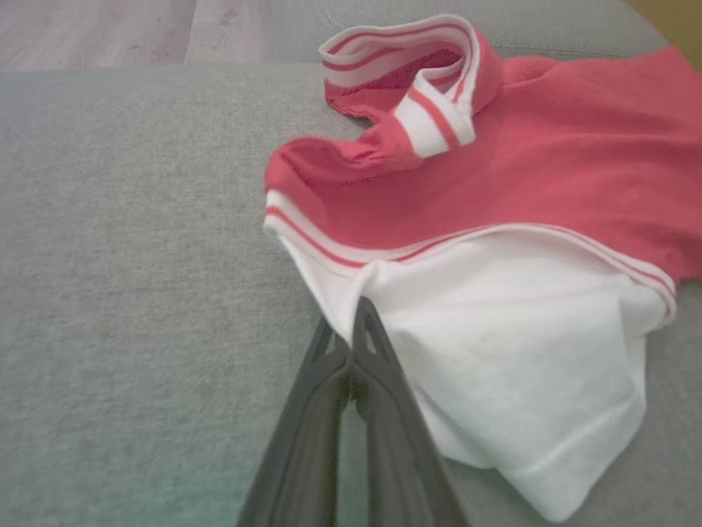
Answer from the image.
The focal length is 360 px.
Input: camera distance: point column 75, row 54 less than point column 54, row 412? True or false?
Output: false
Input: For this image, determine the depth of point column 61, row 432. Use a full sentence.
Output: Relative to the camera, point column 61, row 432 sits at a depth of 3.8 inches.
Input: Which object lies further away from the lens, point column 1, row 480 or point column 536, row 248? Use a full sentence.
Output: Of point column 1, row 480 and point column 536, row 248, the one sitting further away is point column 536, row 248.
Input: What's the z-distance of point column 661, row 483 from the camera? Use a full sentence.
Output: The distance between the camera and point column 661, row 483 comes out to 4.0 inches.
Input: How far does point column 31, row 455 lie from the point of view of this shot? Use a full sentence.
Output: The depth of point column 31, row 455 is 3.6 inches.
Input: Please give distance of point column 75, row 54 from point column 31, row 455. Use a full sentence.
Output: A straight line from point column 75, row 54 to point column 31, row 455 would be 49.8 inches long.
